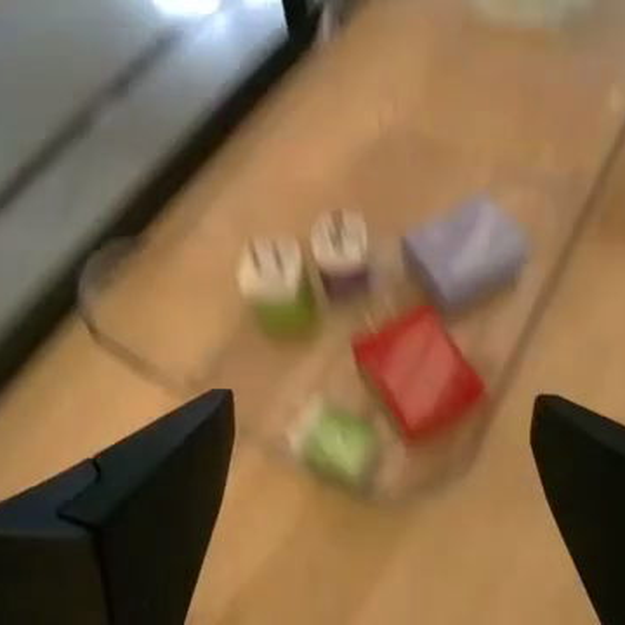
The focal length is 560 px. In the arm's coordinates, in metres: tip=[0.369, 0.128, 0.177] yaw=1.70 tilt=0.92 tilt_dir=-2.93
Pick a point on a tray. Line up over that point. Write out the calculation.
Tray: at (584, 174)
Where the gripper would land: (397, 568)
Gap right in the image ≈ 0.136 m
Gap up in the image ≈ 0.229 m
Image right, in the arm's axes = (cos(yaw), sin(yaw)) = (cos(1.70), sin(1.70)) = (-0.129, 0.992)
Image up, in the arm's axes = (-sin(yaw), cos(yaw)) = (-0.992, -0.129)
Move = gap right × image right + gap up × image up = 0.136 × (-0.129, 0.992) + 0.229 × (-0.992, -0.129) = (-0.245, 0.105) m
Goal = tip + move = (0.369, 0.128) + (-0.245, 0.105) = (0.124, 0.233) m
Distance to move = √((-0.245)² + 0.105²) = 0.267 m
Lined up before moving (within 0.02 m)? 0.267 ≥ 0.02, so no
